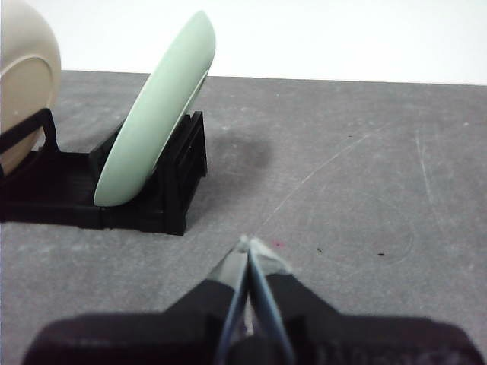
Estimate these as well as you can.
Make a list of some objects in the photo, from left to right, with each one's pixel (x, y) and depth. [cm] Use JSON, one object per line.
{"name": "beige plate", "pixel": [30, 68], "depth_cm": 32.1}
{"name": "green plate", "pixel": [167, 95], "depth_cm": 23.8}

